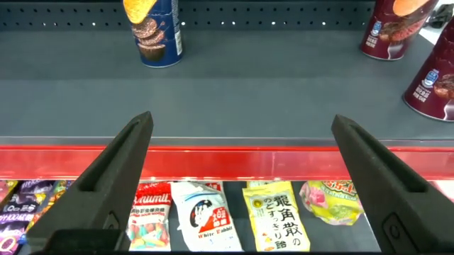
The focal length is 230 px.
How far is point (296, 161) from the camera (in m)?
0.205
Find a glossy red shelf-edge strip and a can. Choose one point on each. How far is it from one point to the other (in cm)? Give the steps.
Glossy red shelf-edge strip: at (228, 163), depth ~ 20.6 cm
Can: at (401, 15), depth ~ 27.8 cm
Difference in the image plane ~ 26.7 cm
Depth difference = 27.8 - 20.6 = 7.2 cm
Distance = sqrt(difference in the image plane**2 + depth difference**2) = sqrt(26.7**2 + 7.2**2) = 27.7 cm
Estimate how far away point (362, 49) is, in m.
0.328
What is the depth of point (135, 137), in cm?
10.6
